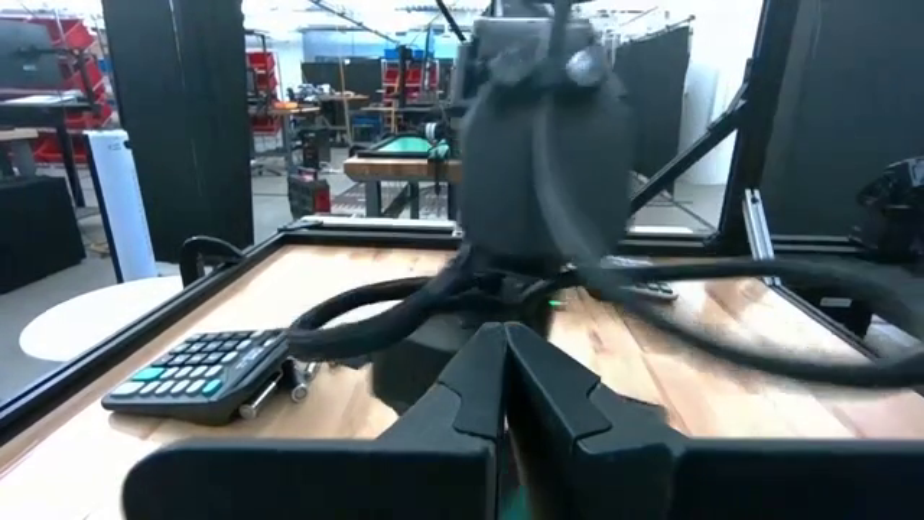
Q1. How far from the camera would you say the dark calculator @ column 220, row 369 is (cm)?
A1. 38.0cm

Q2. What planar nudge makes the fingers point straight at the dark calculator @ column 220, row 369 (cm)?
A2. left 21.2cm, down 15.5cm

